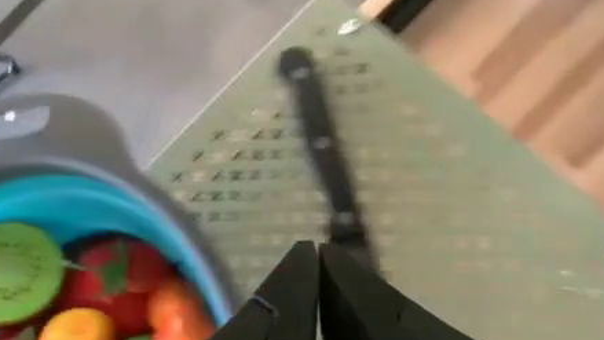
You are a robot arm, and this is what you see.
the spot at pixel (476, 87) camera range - 0.388 m
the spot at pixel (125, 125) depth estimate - 1.395 m
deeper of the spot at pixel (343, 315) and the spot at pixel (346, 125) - the spot at pixel (346, 125)
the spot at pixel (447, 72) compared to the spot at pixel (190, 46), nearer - the spot at pixel (447, 72)
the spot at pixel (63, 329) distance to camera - 0.183 m
